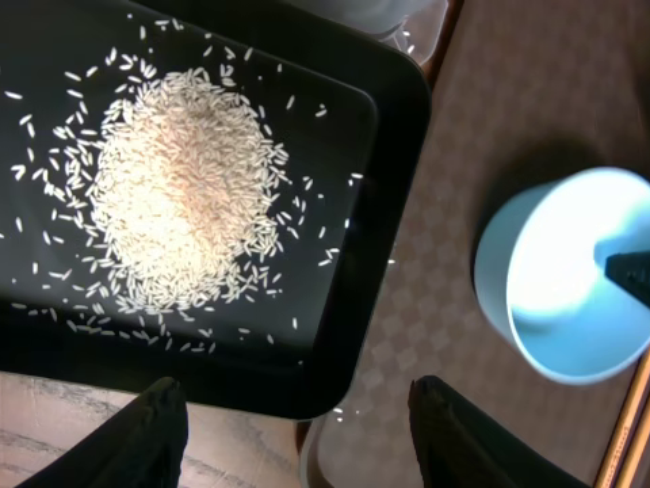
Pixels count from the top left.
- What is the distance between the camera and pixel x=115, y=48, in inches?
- 8 inches
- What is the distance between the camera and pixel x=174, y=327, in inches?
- 9 inches
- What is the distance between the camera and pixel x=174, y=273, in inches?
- 9 inches
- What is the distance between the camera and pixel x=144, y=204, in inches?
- 9 inches
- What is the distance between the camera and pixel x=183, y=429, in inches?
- 4 inches
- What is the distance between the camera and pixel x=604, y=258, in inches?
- 12 inches
